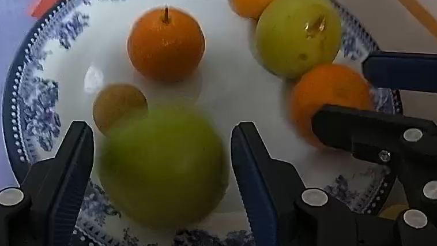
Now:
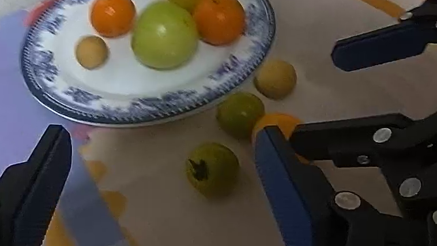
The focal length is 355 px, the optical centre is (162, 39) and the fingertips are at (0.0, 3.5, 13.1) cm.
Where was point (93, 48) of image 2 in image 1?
[123, 105]
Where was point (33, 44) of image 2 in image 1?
[31, 60]
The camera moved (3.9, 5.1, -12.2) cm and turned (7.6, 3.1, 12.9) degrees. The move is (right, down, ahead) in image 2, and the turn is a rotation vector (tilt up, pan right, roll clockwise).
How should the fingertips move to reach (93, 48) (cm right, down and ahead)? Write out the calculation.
Same point in image 1: (123, 105)
Lens distortion: small
With the camera's turn undone = (123, 105) rotated by (-7.6, -3.1, -12.9) degrees = (124, 165)
Disparity in y = 165 − 48 = 117 px
Pixels from centre = 165 − 39 = 126 px
Depth = (focal length × move down − pixels from centre × move ahead) ÷ disparity = (355 × 5.1 − 126 × (-12.2)) ÷ 117 = (1810.5 − (-1537.2)) ÷ 117 = 3347.7 ÷ 117 = 28.6 cm
Right of the camera = (x − centre x) × depth ÷ focal length = (93 − 162) × 28.6 ÷ 355 = -5.6 cm
Down from the camera = (y − centre y) × depth ÷ focal length = (48 − 39) × 28.6 ÷ 355 = 0.7 cm
Offset = (right, down, depth) − fingertips = (-5.6, 0.7, 28.6) − (0.0, 3.5, 13.1) = (-5.6, -2.8, 15.5) cm
Between the fingers? no
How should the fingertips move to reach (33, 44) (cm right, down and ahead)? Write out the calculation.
Same point in image 1: (31, 60)
Lens distortion: small
With the camera's turn undone = (31, 60) rotated by (-7.6, -3.1, -12.9) degrees = (19, 141)
Disparity in y = 141 − 44 = 97 px
Pixels from centre = 141 − 39 = 102 px
Depth = (focal length × move down − pixels from centre × move ahead) ÷ disparity = (355 × 5.1 − 102 × (-12.2)) ÷ 97 = (1810.5 − (-1244.4)) ÷ 97 = 3054.9 ÷ 97 = 31.5 cm
Right of the camera ≈ -12.0 cm
Down from the camera ≈ 0.4 cm
Offset = (right, down, depth) − fingertips = (-12.0, 0.4, 31.5) − (0.0, 3.5, 13.1) = (-12.0, -3.1, 18.4) cm
Between the fingers? no
